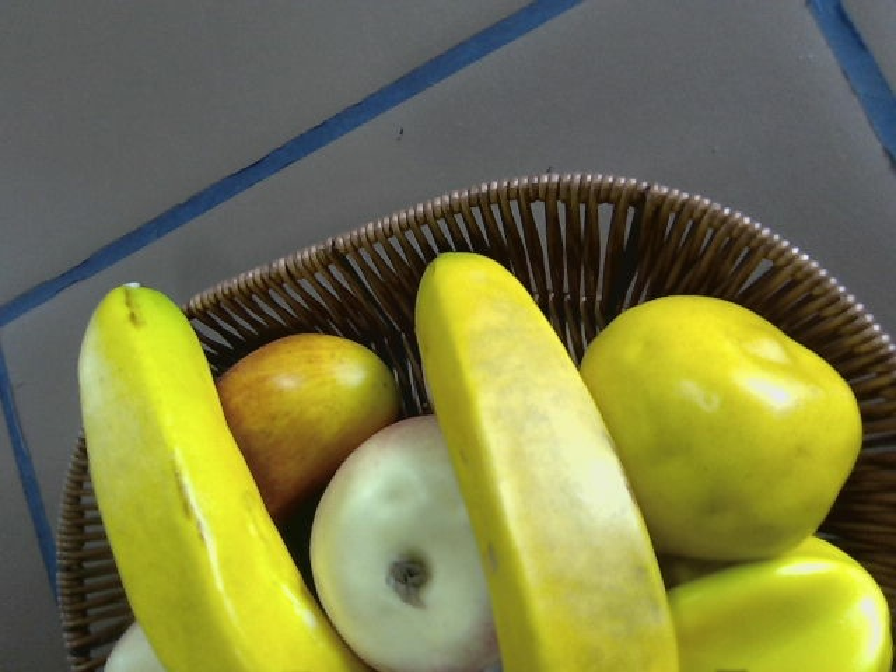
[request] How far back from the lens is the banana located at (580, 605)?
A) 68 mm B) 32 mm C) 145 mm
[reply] C)
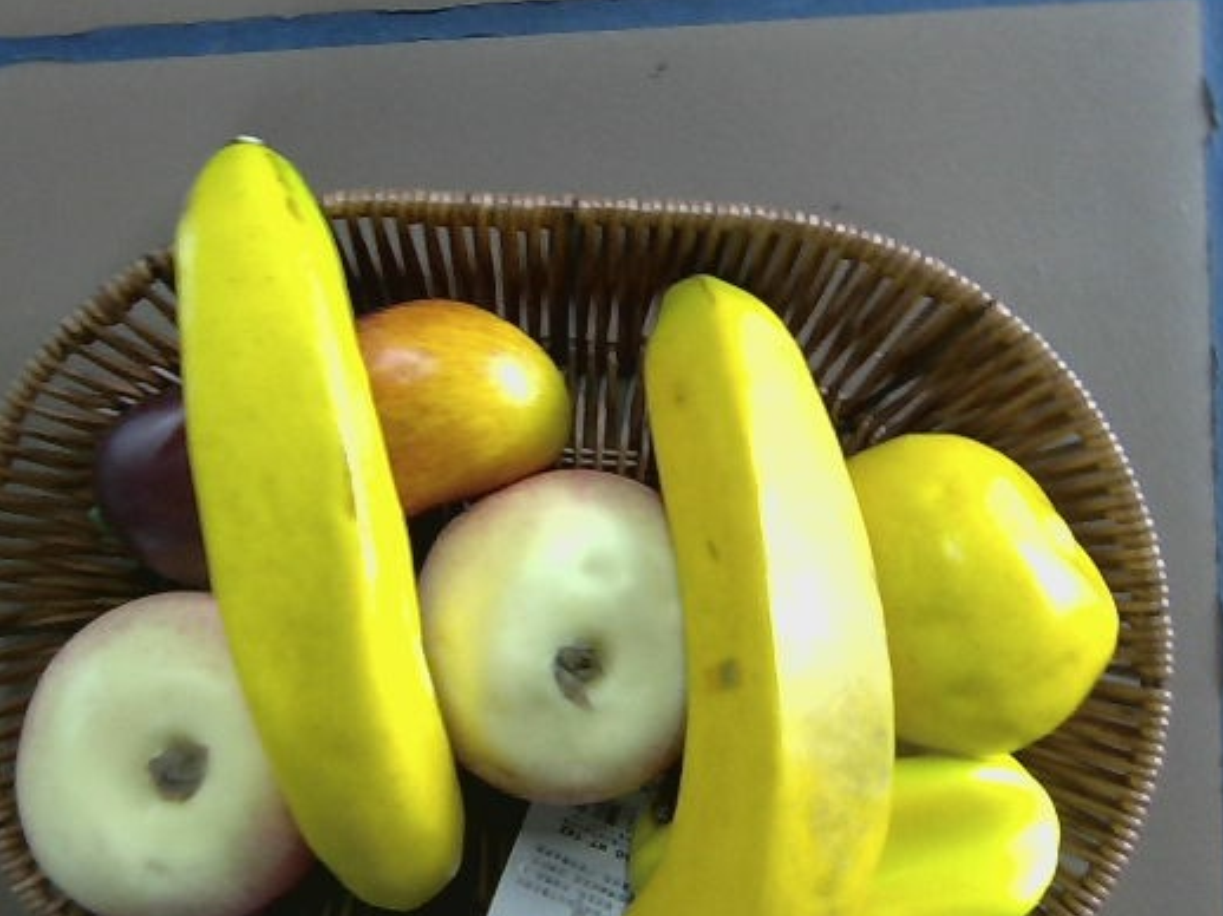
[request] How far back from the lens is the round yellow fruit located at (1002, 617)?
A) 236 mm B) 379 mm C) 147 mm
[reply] A)
